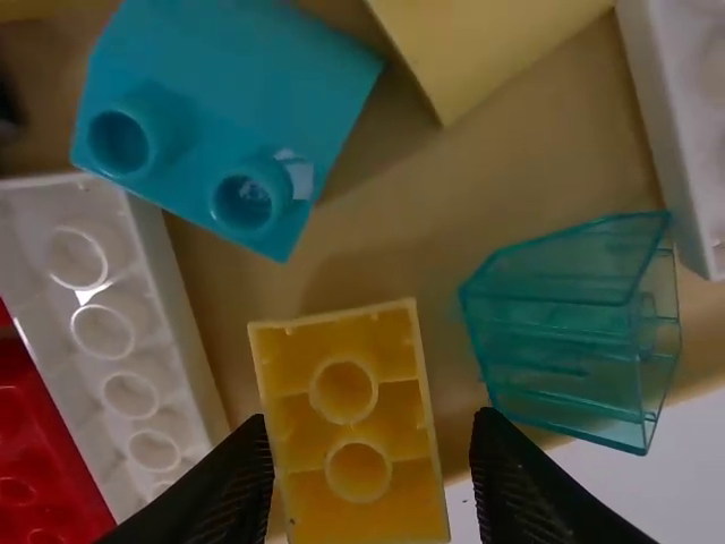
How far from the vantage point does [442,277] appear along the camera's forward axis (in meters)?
0.095

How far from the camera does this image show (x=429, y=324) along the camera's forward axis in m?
0.100

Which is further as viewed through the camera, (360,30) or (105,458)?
(105,458)

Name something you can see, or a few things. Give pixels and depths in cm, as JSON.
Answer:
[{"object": "tray", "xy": [453, 198], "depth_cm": 8.9}, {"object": "yellow block", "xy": [354, 425], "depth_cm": 8.1}]

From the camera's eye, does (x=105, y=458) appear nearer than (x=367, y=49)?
No

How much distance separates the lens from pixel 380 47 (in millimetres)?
76

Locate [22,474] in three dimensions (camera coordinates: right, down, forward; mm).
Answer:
(-74, 42, 93)

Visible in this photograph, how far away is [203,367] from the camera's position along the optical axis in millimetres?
97

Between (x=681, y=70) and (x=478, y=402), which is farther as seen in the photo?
(x=478, y=402)

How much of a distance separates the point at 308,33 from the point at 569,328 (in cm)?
6.7

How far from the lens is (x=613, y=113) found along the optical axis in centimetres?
8.1

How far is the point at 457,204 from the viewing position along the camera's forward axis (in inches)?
3.50

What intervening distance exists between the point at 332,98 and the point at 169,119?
0.022 metres

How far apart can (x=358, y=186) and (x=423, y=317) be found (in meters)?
0.032

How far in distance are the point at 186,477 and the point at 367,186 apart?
5.9 centimetres

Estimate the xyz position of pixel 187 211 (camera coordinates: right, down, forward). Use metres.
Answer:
(-0.025, -0.009, 0.059)

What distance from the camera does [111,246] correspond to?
0.263ft

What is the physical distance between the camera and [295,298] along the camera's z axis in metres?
0.098
